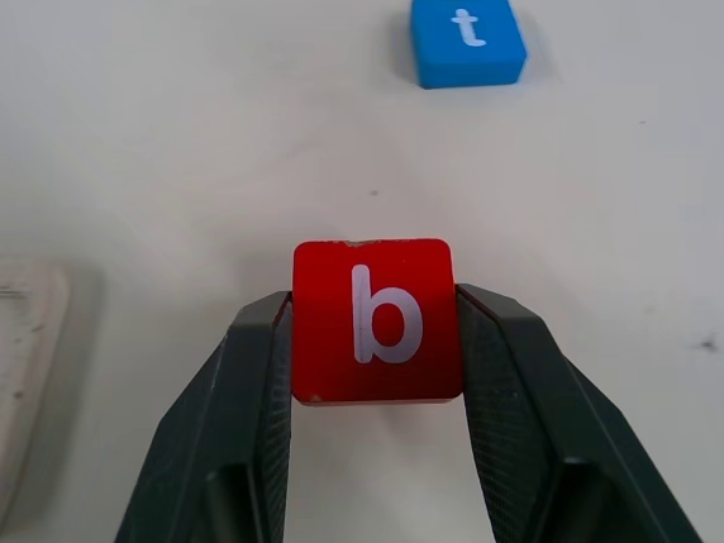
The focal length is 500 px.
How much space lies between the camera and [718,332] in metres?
0.125

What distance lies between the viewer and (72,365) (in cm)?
11.5

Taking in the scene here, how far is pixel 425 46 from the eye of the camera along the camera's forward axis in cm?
15.0

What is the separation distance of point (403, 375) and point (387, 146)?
7.9cm

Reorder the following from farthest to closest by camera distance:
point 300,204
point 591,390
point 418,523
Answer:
point 300,204 > point 418,523 > point 591,390

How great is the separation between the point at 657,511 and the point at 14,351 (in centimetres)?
12.6

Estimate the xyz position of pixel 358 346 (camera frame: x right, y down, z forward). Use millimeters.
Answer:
(-1, 14, 95)

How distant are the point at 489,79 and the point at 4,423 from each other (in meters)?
0.157

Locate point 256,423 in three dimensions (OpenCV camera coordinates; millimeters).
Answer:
(-13, 19, 62)

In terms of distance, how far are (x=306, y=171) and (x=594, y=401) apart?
102mm

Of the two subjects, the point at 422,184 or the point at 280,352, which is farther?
the point at 422,184

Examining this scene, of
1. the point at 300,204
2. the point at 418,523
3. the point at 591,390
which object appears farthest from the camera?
the point at 300,204

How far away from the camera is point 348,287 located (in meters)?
0.099

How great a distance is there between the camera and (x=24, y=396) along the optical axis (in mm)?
108

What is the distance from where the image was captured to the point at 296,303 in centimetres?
9.9

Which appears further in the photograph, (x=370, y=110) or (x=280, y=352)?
(x=370, y=110)

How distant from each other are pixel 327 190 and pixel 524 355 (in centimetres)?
8.5

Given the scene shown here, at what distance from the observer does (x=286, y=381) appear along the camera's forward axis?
0.085 m

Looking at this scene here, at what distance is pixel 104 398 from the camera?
113mm

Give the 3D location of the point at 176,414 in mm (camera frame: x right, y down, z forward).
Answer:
(-25, 19, 66)

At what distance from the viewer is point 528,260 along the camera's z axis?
13.1 centimetres

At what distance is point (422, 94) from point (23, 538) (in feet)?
0.503

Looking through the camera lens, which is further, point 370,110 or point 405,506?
point 370,110
